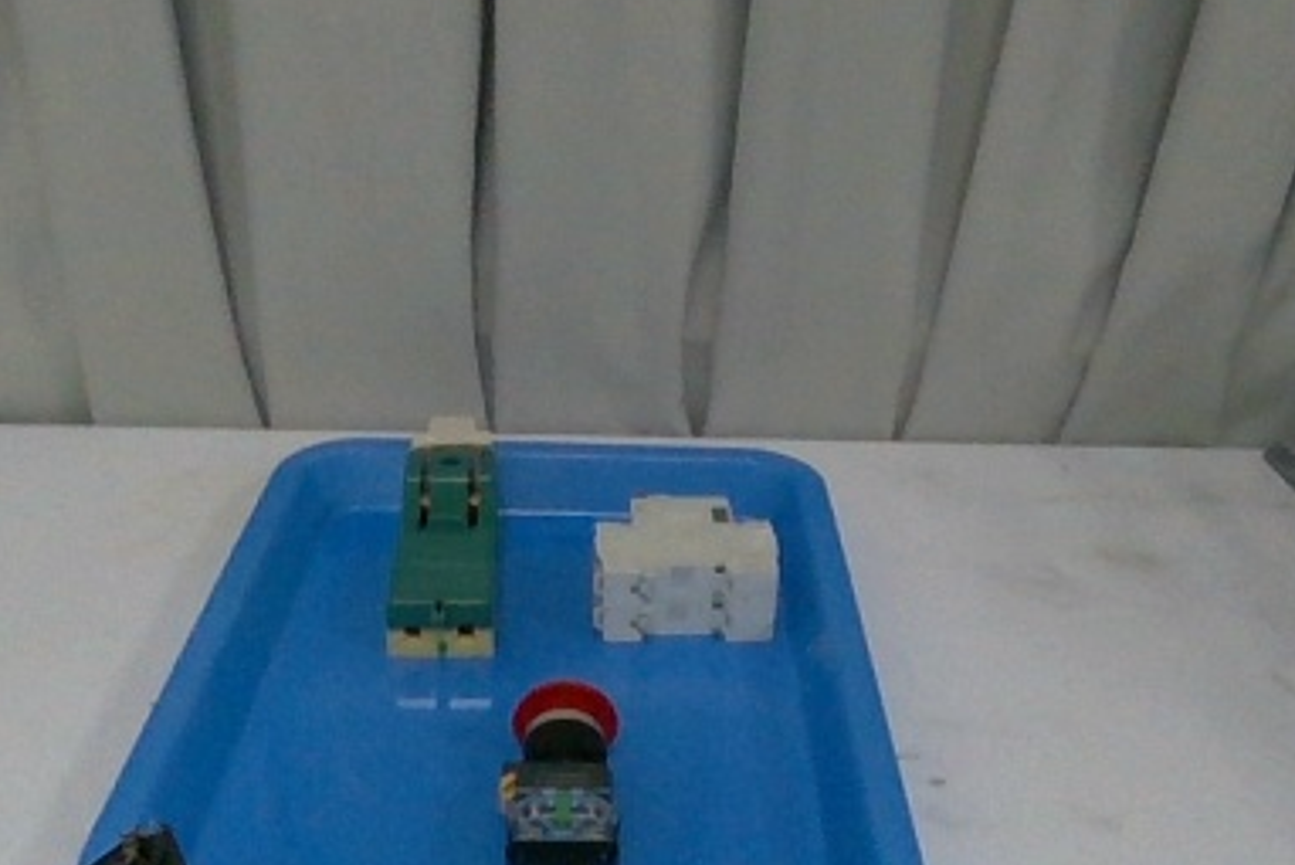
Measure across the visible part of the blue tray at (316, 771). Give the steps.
Real size ≈ 26.8 cm
Edge pixels: (162, 689), (881, 711)
Apparent size = √((881 - 162)² + (711 - 689)²) = 719 px
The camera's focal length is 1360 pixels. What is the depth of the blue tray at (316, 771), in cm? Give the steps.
Distance from the camera = focal length × real size / apparent size = 1360 × 26.8 / 719 = 50.7 cm
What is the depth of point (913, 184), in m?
0.654
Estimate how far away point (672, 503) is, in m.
0.622
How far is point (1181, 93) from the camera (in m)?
0.628
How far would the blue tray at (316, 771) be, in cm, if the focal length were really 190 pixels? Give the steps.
Distance from the camera = focal length × real size / apparent size = 190 × 26.8 / 719 = 7.1 cm
